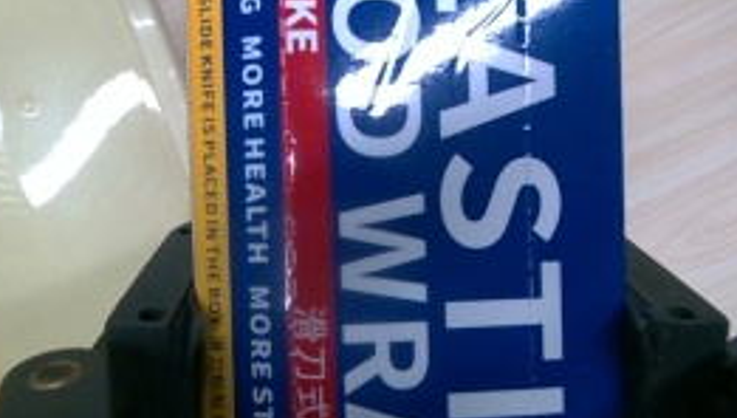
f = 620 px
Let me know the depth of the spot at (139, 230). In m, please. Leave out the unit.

0.32

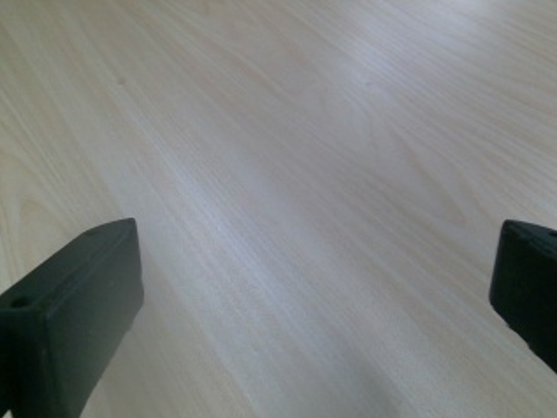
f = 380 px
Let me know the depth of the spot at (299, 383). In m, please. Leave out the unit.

0.14

